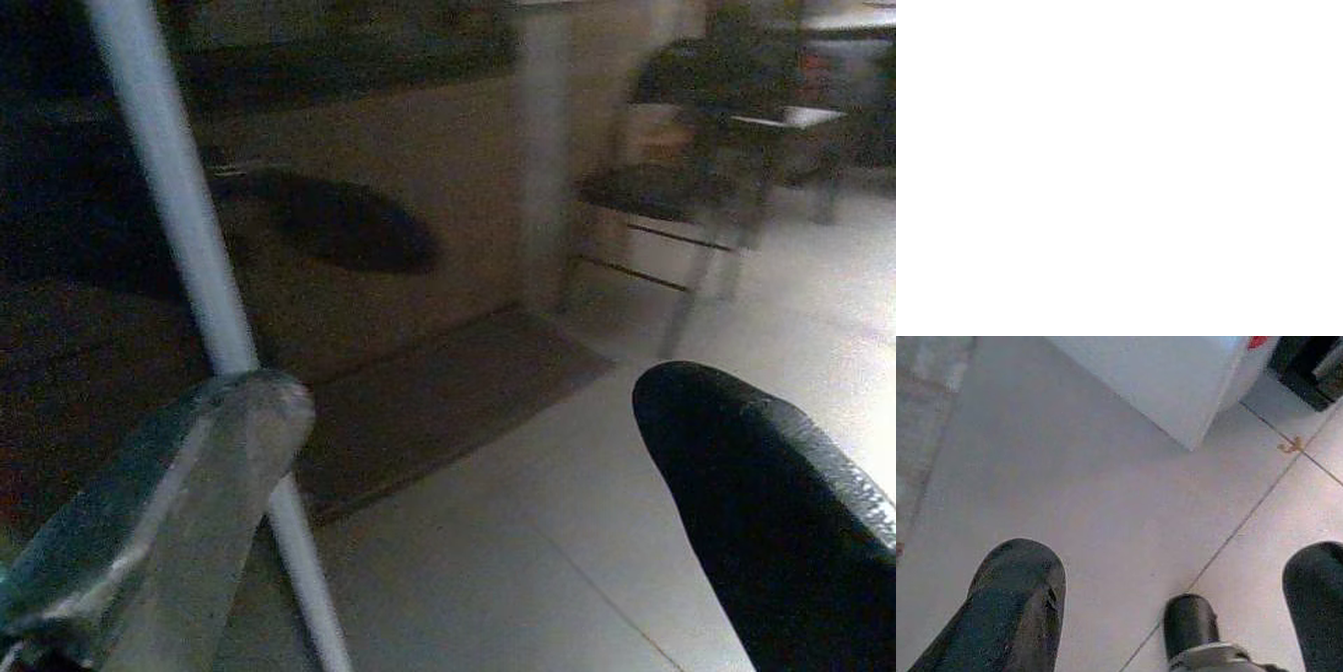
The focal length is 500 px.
In camera coordinates, the tiled floor located at 1116,500 has a depth of 62.8 cm.
A straight line from the tiled floor located at 1116,500 to pixel 1093,575 would be 10.0 cm long.
From the lens, pixel 1150,555 is about 62.3 cm away.
Measured from the camera, pixel 1257,394 is 61.2 cm away.
